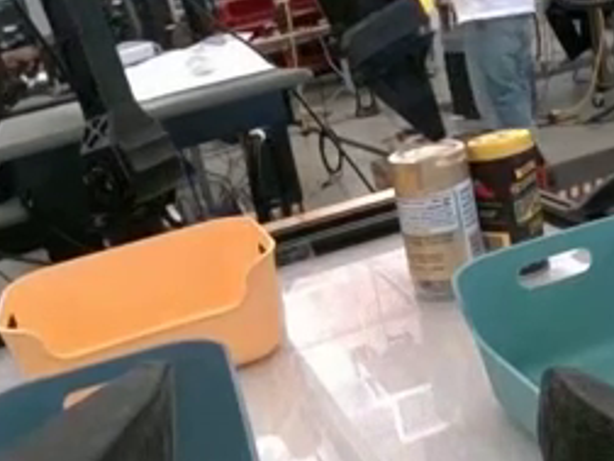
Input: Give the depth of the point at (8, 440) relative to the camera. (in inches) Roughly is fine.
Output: Depth: 16 inches.
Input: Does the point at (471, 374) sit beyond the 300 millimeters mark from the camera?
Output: yes
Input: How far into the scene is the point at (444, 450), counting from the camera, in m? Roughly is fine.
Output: Around 0.40 meters.
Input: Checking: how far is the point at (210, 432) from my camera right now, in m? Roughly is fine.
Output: That's 0.43 meters.
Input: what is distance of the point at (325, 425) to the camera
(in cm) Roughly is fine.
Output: Approximately 45 centimeters.
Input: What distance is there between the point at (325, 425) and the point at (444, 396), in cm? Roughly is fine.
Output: About 7 centimeters, straight-line.
